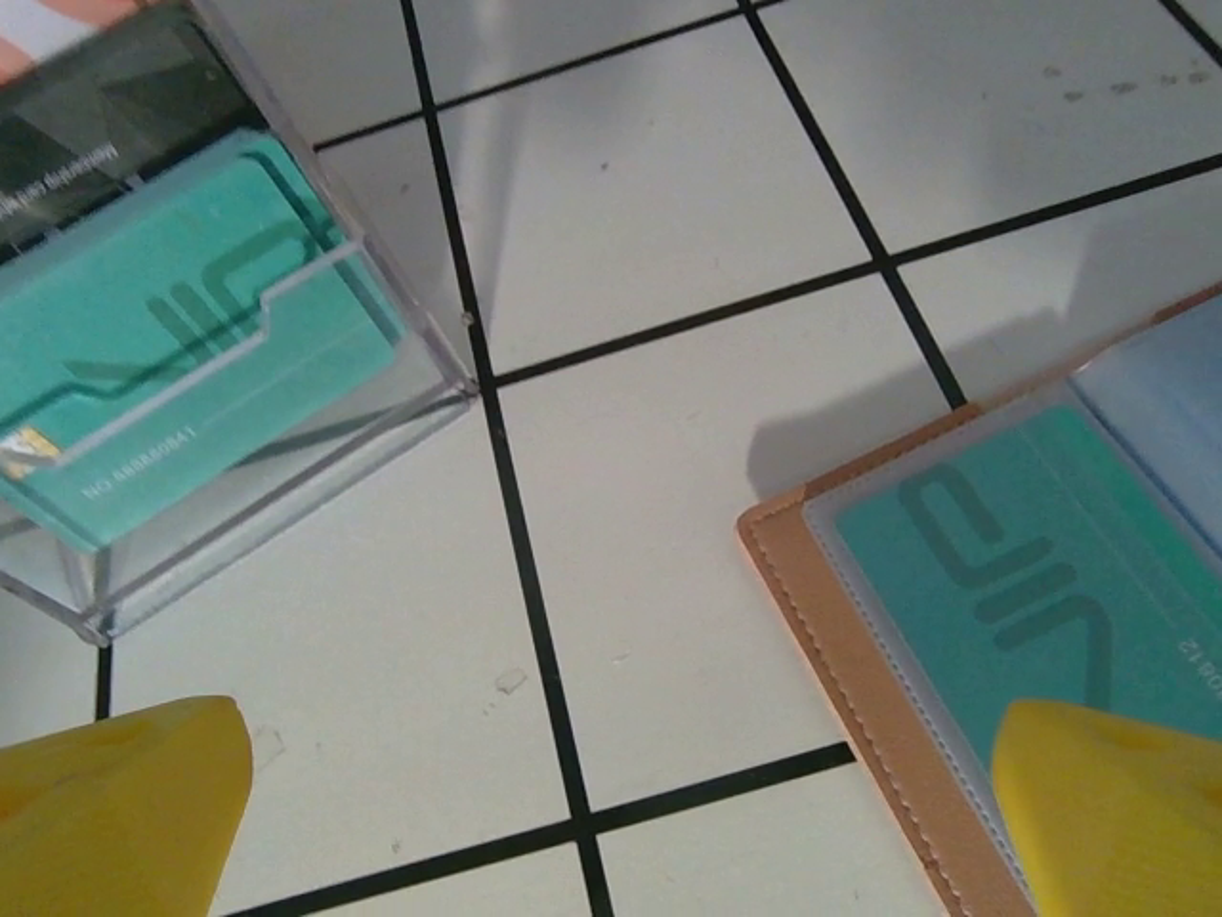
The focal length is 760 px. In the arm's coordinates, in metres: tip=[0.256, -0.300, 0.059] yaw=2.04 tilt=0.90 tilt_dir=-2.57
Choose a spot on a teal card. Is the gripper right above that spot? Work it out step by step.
Teal card: at (1033, 572)
Spot straight below the gripper: (650, 762)
Error right in the picture: about 0.073 m
Error up in the picture: about 0.033 m
Picture right, in the arm's axes = (cos(yaw), sin(yaw)) = (cos(2.04), sin(2.04)) = (-0.452, 0.892)
Picture up, in the arm's axes = (-sin(yaw), cos(yaw)) = (-0.892, -0.452)
Move = error right * picture right + error up * picture up = 0.073 * (-0.452, 0.892) + 0.033 * (-0.892, -0.452) = (-0.062, 0.050) m
New position = tip + move = (0.256, -0.300) + (-0.062, 0.050) = (0.194, -0.250) m
Distance to move = sqrt((-0.062)^2 + 0.050^2) = 0.080 m
Lined up (within 0.02 m)? 0.080 >= 0.02, so no
